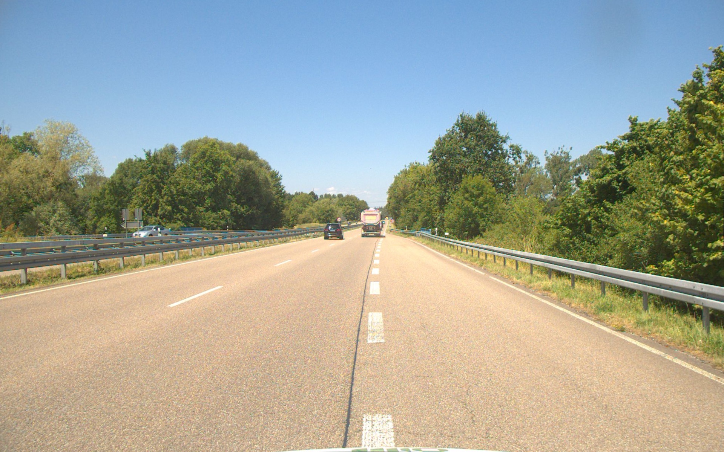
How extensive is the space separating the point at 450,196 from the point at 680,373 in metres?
53.6

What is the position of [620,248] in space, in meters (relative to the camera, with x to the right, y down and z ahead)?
(5.98, 0.59, 14.41)

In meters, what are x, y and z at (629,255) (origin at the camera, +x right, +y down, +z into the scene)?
(6.26, 0.76, 14.56)

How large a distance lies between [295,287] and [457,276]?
5.95 m

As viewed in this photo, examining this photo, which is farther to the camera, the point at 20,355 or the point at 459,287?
the point at 459,287

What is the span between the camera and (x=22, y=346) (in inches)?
300

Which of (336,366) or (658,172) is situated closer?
(336,366)

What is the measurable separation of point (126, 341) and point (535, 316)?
262 inches

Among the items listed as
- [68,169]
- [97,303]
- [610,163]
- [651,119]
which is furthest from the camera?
[68,169]

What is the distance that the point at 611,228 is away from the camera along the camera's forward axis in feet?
56.2

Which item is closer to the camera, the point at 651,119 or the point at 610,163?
the point at 651,119

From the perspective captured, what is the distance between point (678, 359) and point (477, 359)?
238 cm

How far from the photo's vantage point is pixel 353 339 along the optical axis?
8.30 meters

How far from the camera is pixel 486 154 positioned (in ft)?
191

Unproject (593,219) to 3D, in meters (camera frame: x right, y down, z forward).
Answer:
(6.90, -0.07, 18.60)

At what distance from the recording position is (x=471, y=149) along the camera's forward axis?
57087 mm

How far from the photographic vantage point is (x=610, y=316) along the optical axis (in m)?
10.1

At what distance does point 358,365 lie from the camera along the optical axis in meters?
6.74

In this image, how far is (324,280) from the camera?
17.0 metres

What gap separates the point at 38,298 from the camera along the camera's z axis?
12556 mm

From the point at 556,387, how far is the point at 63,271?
54.8 ft

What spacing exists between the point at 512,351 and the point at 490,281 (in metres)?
9.94

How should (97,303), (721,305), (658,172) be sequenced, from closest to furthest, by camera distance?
(721,305) < (97,303) < (658,172)
